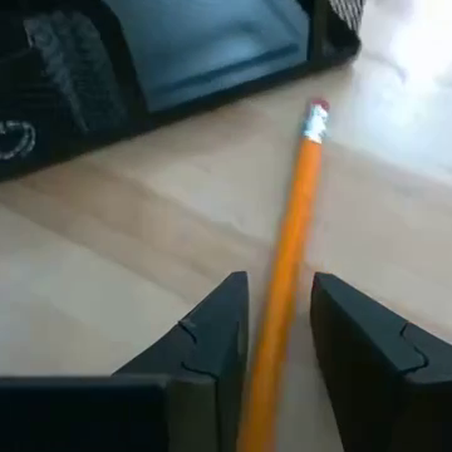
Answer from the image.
<question>How long is a straight line from the fingertips to the orange pencil? Tell me briefly.</question>
<answer>1.5 centimetres.</answer>
